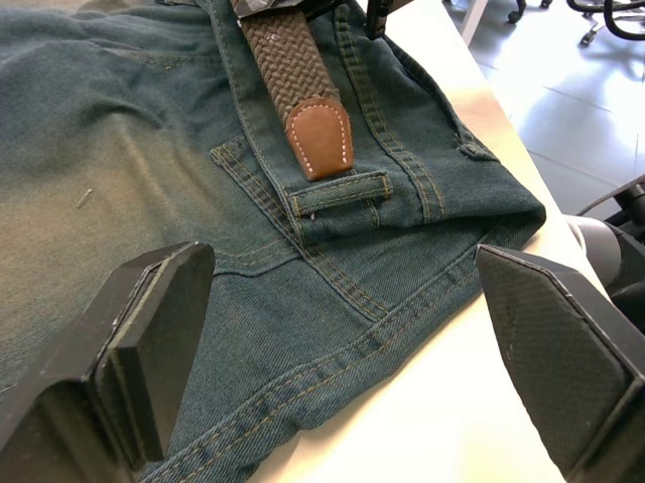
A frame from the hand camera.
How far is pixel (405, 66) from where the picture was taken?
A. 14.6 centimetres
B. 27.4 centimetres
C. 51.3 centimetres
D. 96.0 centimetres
B
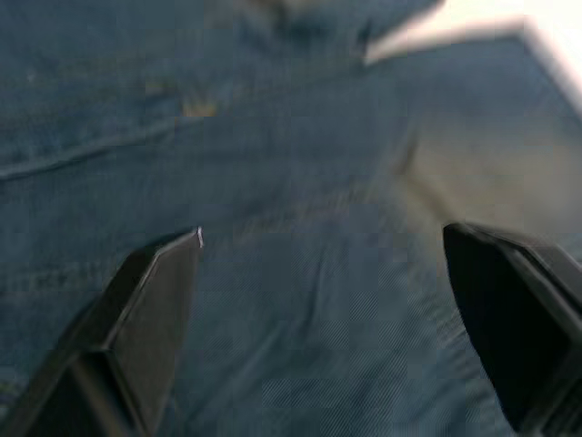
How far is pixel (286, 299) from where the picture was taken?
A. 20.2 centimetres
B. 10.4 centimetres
A
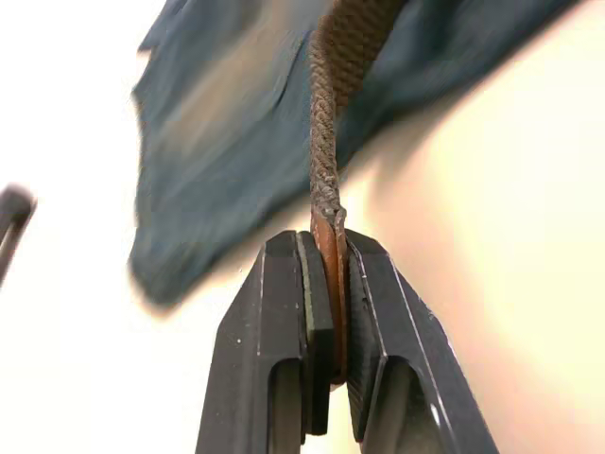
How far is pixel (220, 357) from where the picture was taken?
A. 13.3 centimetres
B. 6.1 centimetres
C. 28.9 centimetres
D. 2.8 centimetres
B
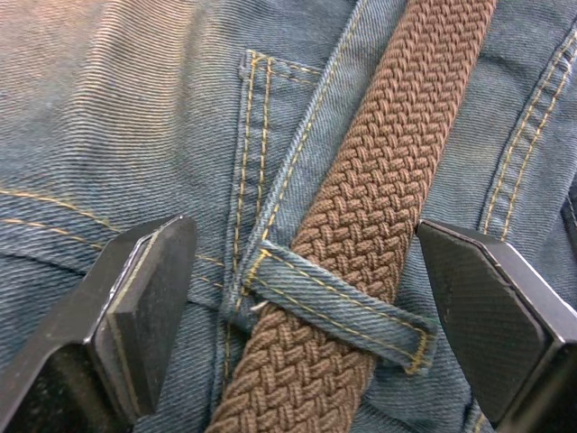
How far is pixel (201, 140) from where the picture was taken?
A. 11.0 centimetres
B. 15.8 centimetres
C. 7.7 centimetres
A
